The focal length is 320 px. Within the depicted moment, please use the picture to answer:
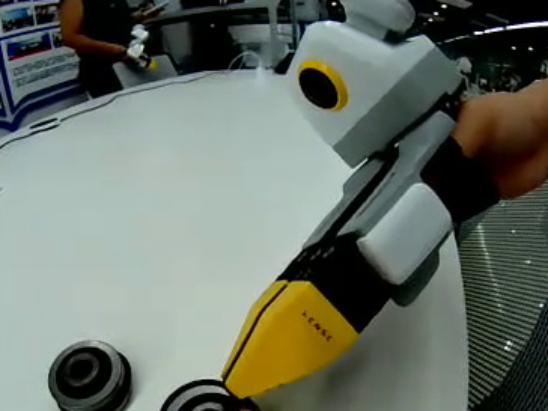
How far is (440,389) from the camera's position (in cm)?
14.0

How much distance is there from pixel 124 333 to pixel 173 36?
3523mm

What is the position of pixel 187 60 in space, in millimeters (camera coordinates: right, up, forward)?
(-854, 1641, 3205)

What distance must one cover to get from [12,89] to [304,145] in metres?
2.296

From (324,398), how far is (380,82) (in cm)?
14.7

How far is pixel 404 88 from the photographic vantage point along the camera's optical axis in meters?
0.117

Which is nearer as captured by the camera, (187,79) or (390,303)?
(390,303)

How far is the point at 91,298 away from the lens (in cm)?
18.5

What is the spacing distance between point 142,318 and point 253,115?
52.9 centimetres

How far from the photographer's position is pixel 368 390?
5.55 inches

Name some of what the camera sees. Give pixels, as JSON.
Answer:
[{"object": "dull black rubber ring", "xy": [182, 401]}]

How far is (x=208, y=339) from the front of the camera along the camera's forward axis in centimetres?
16.5

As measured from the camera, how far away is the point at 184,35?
308.2cm

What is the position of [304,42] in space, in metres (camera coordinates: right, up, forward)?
(0.018, 0.077, 0.138)

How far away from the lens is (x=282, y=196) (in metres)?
0.319

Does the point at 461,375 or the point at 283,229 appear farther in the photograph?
the point at 283,229

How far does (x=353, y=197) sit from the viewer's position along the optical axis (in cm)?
15.1

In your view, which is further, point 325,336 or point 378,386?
point 378,386
